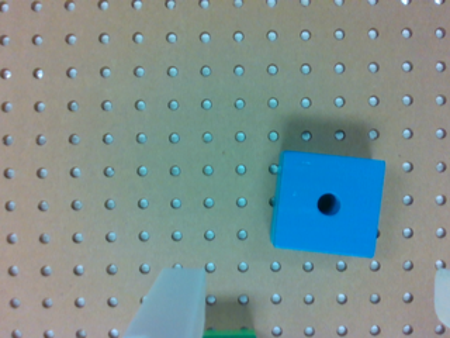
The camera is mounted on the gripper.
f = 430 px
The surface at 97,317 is 0.0 centimeters above the table.
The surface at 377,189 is 2.8 centimeters above the table.
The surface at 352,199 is 2.9 centimeters above the table.
